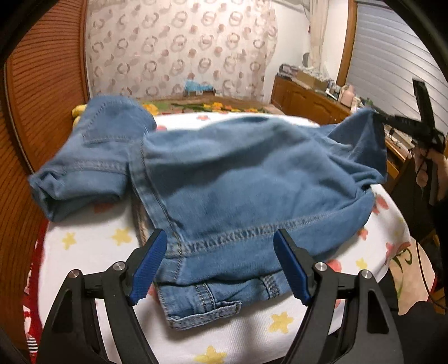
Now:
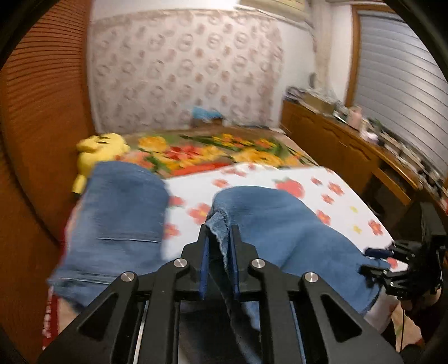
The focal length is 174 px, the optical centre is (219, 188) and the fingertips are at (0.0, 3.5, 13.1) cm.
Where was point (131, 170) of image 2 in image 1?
[123, 100]
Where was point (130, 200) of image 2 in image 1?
[118, 119]
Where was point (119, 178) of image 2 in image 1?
[111, 105]
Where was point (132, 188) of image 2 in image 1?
[122, 111]
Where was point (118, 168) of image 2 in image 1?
[111, 100]
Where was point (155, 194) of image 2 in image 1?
[144, 116]
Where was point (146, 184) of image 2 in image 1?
[137, 108]
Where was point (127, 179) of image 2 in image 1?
[118, 105]
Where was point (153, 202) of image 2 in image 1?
[141, 119]
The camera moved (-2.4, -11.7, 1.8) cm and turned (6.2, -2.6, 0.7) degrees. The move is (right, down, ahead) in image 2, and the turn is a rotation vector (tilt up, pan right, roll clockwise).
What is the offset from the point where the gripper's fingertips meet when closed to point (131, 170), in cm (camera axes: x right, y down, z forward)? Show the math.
In image 1: (123, 100)
Lens distortion: too large to triangulate
Depth by eye ≈ 30.1 cm
Right of the camera ≈ -16.8 cm
Down from the camera ≈ -3.4 cm
Offset = (right, down, depth) - fingertips = (-16.8, -3.4, 30.1) - (0.0, 3.5, 13.1) = (-16.8, -6.9, 17.0) cm
Between the fingers? no
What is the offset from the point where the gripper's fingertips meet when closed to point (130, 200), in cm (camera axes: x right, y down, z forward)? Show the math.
In image 1: (118, 119)
Lens distortion: too large to triangulate
Depth by eye ≈ 26.7 cm
Right of the camera ≈ -15.2 cm
Down from the camera ≈ 2.1 cm
Offset = (right, down, depth) - fingertips = (-15.2, 2.1, 26.7) - (0.0, 3.5, 13.1) = (-15.2, -1.4, 13.6) cm
Between the fingers? no
